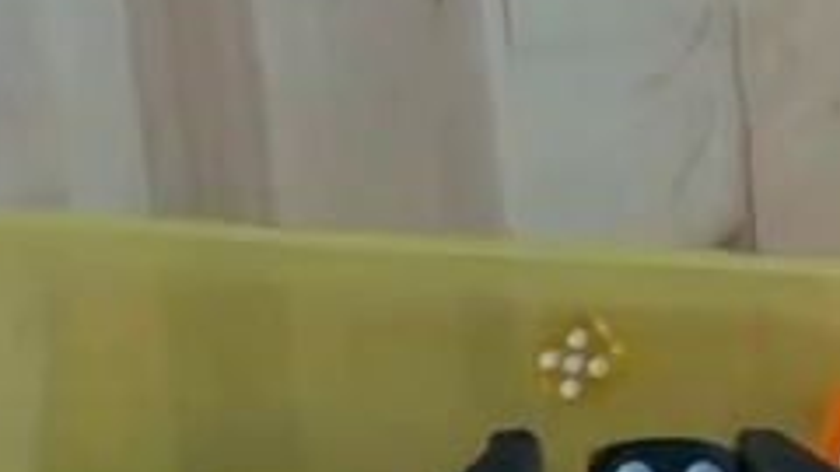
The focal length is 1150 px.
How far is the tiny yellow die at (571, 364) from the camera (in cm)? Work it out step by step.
True size: about 1.6 cm
Opposite edges: (547, 389), (607, 330)
Apparent size = sqrt((607 - 547)^2 + (389 - 330)^2) = 84 px
Depth = focal length * true size / apparent size = 1150 * 1.6 / 84 = 21.9 cm
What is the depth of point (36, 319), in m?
0.23
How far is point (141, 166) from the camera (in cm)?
22.4
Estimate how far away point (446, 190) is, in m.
0.21
